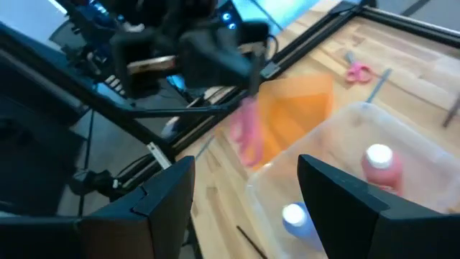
> For the next grasp on the pink bottle at pixel (381, 162), shift left or shift right?
Right.
> If we only count the gripper's forward direction, how far is the pink bottle at pixel (381, 162) from the fingertips?
Around 0.177 metres.
